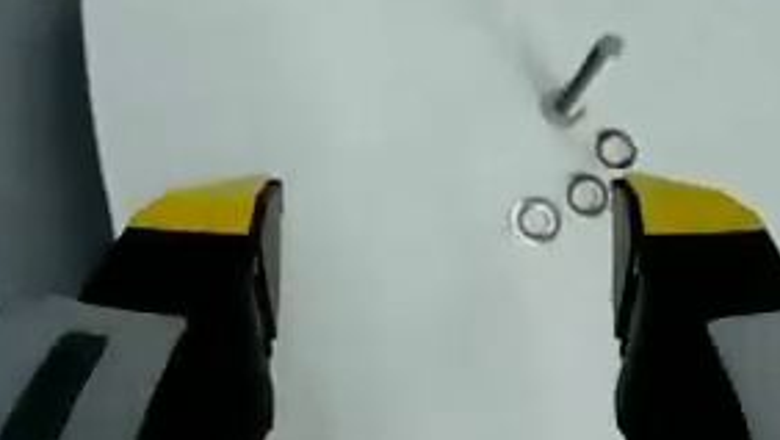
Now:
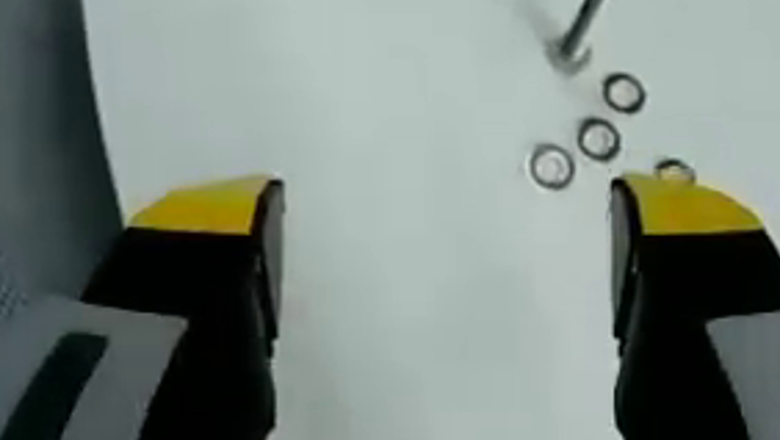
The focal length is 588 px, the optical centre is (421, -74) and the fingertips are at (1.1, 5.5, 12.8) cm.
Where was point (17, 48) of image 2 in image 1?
[15, 55]
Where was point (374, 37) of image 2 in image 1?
[372, 78]
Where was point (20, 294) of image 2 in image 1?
[16, 297]
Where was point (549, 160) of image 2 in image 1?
[537, 213]
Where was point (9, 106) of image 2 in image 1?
[4, 116]
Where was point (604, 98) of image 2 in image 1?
[596, 153]
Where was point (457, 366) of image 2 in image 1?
[440, 398]
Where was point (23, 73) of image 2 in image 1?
[20, 79]
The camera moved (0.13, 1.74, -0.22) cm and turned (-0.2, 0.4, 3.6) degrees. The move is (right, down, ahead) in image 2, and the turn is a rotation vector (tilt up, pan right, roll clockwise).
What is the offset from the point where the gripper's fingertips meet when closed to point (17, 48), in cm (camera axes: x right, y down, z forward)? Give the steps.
Match in image 1: (15, 55)
Lens distortion: too large to triangulate
Depth ≈ 21.0 cm
Right of the camera ≈ -17.8 cm
Down from the camera ≈ 5.4 cm
From the fingertips = (right, down, depth) - fingertips = (-17.8, 5.4, 21.0) - (1.1, 5.5, 12.8) = (-18.9, -0.1, 8.2) cm
Between the fingers? no
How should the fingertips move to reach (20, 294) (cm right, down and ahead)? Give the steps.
Match in image 1: (16, 297)
Lens distortion: too large to triangulate
Depth ≈ 14.3 cm
Right of the camera ≈ -14.5 cm
Down from the camera ≈ 13.3 cm
From the fingertips = (right, down, depth) - fingertips = (-14.5, 13.3, 14.3) - (1.1, 5.5, 12.8) = (-15.6, 7.8, 1.5) cm
Between the fingers? no
